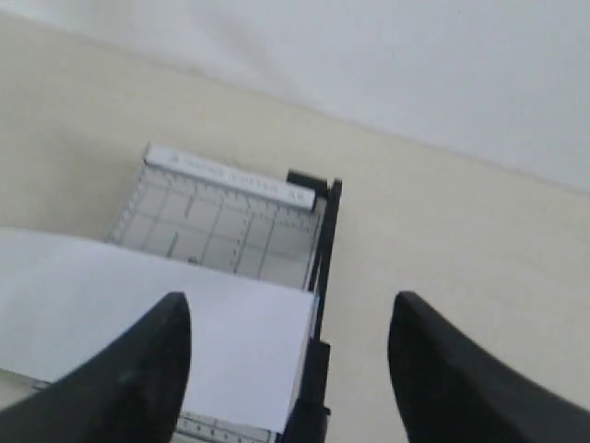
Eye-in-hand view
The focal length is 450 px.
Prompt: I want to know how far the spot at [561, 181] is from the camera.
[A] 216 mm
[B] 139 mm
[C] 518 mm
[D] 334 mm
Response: [C] 518 mm

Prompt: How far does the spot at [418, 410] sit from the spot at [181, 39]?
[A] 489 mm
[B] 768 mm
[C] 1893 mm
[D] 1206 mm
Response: [A] 489 mm

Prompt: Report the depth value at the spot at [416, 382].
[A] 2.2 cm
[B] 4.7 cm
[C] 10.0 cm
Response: [C] 10.0 cm

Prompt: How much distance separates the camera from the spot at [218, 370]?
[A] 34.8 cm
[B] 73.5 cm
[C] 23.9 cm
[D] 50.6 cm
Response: [A] 34.8 cm

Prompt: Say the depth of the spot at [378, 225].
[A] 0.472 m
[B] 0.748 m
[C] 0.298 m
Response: [A] 0.472 m

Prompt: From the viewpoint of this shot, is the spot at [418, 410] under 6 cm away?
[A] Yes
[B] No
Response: [B] No

